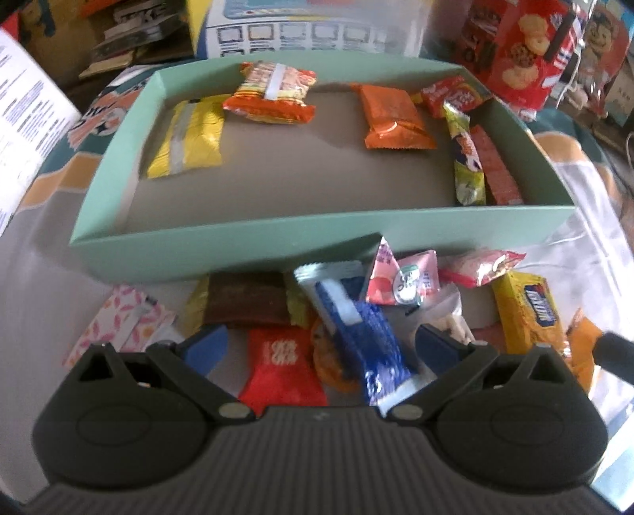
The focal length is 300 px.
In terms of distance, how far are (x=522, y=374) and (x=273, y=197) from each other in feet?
0.671

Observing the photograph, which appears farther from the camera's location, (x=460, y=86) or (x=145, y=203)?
(x=460, y=86)

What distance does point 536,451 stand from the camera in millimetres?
37

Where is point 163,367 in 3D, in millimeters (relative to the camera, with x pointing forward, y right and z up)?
(74, -47, -34)

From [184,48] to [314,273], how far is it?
491 millimetres

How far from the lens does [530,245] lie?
0.728 ft

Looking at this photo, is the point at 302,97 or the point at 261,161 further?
the point at 302,97

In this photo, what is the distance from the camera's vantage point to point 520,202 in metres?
0.234

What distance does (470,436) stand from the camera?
4.7cm

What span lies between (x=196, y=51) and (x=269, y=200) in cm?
28.3

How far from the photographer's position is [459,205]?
0.234m

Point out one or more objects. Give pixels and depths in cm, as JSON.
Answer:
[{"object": "red packet", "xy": [279, 364], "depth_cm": 15.1}, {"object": "blue wrapper", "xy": [365, 337], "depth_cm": 15.0}, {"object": "mint green box", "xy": [277, 246], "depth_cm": 17.1}, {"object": "floral tissue pack", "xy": [122, 329], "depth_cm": 16.4}, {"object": "brown bar", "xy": [246, 303], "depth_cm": 16.9}]

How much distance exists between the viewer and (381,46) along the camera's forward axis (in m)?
0.321

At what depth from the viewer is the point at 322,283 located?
0.539 feet

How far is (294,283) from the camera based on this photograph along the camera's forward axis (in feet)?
0.604

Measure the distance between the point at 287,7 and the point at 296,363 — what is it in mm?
380

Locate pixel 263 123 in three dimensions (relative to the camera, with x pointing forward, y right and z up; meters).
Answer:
(0.274, -0.057, 0.132)

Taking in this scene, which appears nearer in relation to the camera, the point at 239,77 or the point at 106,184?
the point at 106,184
